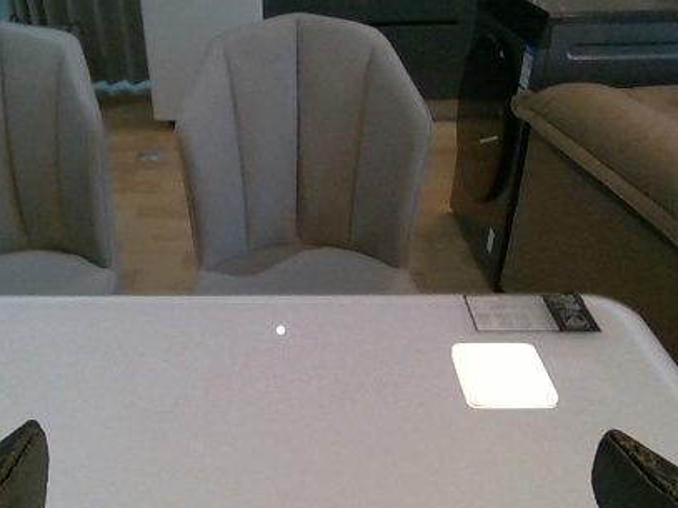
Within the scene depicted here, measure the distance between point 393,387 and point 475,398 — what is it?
3.08 inches

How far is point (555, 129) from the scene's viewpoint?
1595 millimetres

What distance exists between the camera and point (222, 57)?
3.813ft

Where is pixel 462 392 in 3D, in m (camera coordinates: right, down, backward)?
(0.119, 0.135, -0.656)

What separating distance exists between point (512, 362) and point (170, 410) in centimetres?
35.2

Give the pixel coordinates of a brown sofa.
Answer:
(665,212)

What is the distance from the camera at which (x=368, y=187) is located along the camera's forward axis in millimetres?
1255

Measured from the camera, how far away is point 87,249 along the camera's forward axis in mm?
1255

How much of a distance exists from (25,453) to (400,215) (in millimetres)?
1175

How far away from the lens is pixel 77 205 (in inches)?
47.70

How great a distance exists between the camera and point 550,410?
64.0 centimetres

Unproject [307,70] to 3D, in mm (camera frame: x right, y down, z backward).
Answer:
(-58, -324, -1203)

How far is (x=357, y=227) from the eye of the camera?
131.1cm

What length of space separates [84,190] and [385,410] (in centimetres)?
81.0

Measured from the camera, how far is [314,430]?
1.958 feet
